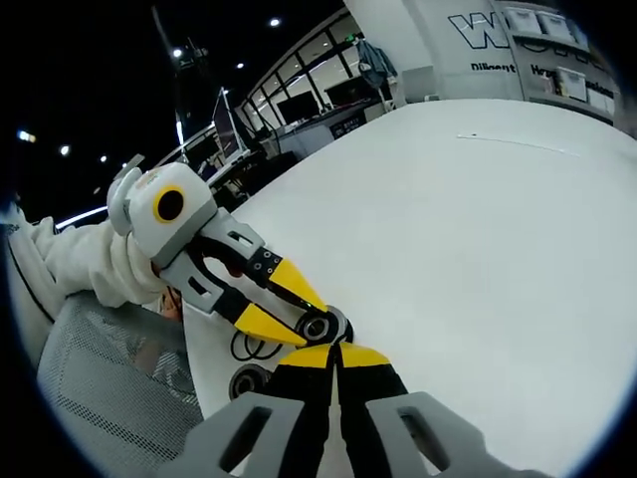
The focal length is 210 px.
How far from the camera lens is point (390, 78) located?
65.68 inches

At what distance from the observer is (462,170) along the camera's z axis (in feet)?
0.777

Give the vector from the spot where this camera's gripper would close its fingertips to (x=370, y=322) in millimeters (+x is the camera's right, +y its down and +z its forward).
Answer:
(27, -5, 21)

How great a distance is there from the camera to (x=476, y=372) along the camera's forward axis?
0.273ft

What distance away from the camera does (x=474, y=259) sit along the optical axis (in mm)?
141

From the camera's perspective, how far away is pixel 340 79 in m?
2.778

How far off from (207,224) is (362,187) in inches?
9.21

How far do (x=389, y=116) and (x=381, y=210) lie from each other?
27.74 inches

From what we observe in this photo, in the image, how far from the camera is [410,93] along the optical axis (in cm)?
168.8

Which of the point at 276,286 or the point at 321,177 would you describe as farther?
the point at 321,177

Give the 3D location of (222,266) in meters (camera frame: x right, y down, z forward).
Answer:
(-0.179, 0.037, 0.325)

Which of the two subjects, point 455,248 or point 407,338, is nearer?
point 407,338

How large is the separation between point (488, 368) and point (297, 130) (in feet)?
7.883

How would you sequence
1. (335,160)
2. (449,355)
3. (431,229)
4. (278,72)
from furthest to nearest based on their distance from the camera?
(278,72) > (335,160) > (431,229) > (449,355)

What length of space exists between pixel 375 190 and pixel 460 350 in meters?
0.238

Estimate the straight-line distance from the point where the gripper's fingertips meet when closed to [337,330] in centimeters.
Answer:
0.8

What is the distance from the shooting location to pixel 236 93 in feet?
12.282

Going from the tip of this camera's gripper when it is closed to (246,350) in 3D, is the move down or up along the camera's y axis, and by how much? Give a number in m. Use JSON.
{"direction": "down", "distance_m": 0.036}

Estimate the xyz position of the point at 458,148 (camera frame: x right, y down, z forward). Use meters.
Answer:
(0.227, -0.167, 0.290)

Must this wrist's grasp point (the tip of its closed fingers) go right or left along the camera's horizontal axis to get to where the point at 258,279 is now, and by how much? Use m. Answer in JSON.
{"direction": "left", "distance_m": 0.056}

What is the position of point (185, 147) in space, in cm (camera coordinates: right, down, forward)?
(-351.1, -238.5, 392.9)

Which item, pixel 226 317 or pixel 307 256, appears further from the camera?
pixel 307 256

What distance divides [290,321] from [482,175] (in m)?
0.285

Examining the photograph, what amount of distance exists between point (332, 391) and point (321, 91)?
4250 millimetres

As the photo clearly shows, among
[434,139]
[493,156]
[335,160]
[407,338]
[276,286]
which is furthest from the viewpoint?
[335,160]

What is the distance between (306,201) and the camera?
1.195 ft

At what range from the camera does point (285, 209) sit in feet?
1.242
